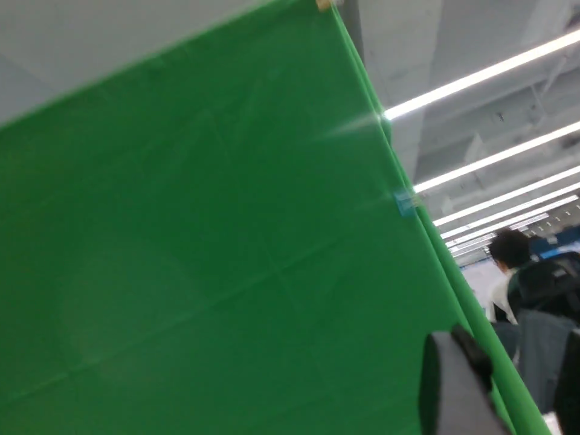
Is the spot at pixel x=106, y=304 or the spot at pixel x=486, y=203 the nearer one? Answer in a sentence. In the comparison between the spot at pixel x=106, y=304 and the spot at pixel x=486, y=203, the closer to the camera is the spot at pixel x=106, y=304.
The spot at pixel x=60, y=189 or the spot at pixel x=420, y=92: which one is nearer the camera? Answer in a sentence. Depth-wise, of the spot at pixel x=60, y=189 and the spot at pixel x=420, y=92, the nearer is the spot at pixel x=60, y=189.
Under 40 in from the camera, the spot at pixel x=351, y=250? Reply YES or NO. YES
